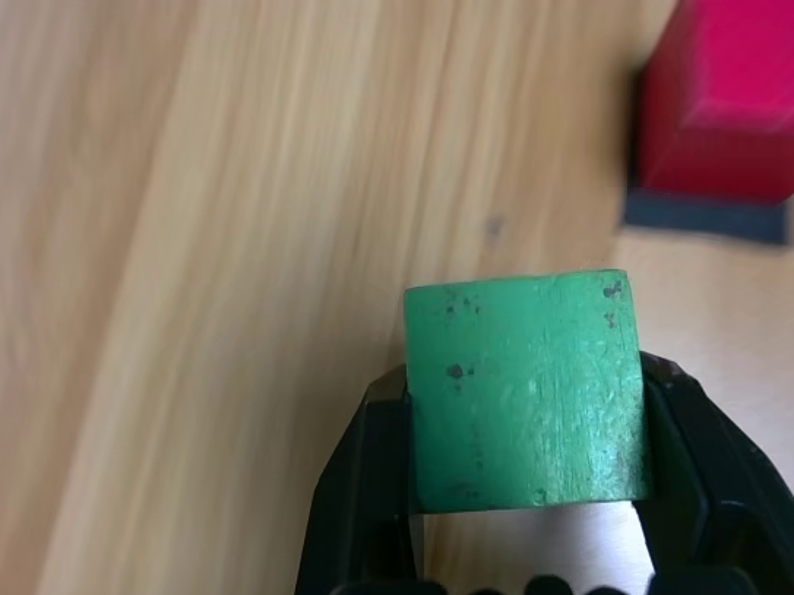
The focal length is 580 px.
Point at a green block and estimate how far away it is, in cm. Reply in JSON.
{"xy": [525, 369], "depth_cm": 10.1}
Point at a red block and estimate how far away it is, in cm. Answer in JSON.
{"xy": [756, 94], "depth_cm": 13.0}
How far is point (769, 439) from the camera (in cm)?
15.0
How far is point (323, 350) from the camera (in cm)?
15.9
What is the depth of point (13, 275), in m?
0.166
